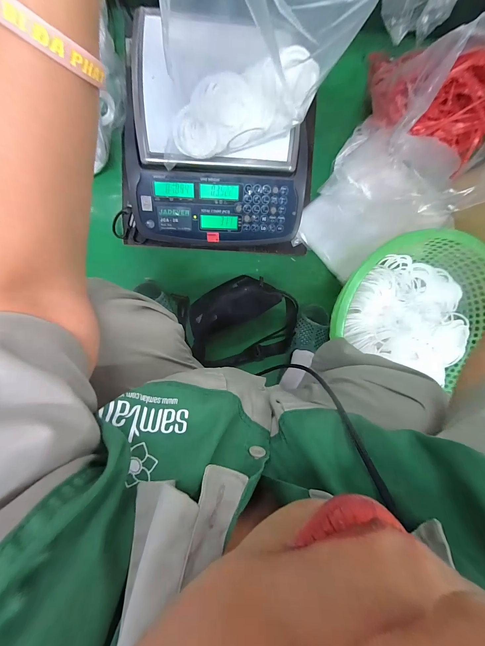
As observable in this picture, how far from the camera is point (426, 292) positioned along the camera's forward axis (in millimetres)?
649

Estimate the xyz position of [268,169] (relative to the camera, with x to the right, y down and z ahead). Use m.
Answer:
(0.050, -0.295, 0.496)

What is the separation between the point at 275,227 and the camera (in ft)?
1.800

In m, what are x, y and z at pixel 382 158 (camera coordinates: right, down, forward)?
(0.294, -0.345, 0.540)

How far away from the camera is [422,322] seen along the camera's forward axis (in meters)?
0.653

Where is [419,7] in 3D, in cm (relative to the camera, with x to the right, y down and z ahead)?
(30.9, -55.0, 45.0)

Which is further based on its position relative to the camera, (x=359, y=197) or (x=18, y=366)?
(x=359, y=197)

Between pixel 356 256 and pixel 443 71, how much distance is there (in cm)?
34.5

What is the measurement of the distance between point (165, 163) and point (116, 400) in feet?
1.422

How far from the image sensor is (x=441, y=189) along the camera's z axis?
1.699 ft

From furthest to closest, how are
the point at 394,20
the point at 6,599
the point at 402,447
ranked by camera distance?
the point at 394,20 > the point at 402,447 > the point at 6,599

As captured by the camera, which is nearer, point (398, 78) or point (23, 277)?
point (23, 277)

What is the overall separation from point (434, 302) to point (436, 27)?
527 millimetres

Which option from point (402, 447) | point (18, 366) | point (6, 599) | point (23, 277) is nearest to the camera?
point (6, 599)

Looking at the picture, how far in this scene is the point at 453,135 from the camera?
20.00 inches

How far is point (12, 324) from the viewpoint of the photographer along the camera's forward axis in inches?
6.05

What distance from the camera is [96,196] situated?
1.893 feet

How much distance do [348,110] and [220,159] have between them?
46.2 cm

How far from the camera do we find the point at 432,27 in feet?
1.508

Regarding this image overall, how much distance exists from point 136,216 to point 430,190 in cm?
59.6

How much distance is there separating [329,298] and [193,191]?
1.341 feet

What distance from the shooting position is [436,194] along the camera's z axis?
1.710 ft

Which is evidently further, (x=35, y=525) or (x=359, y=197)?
(x=359, y=197)
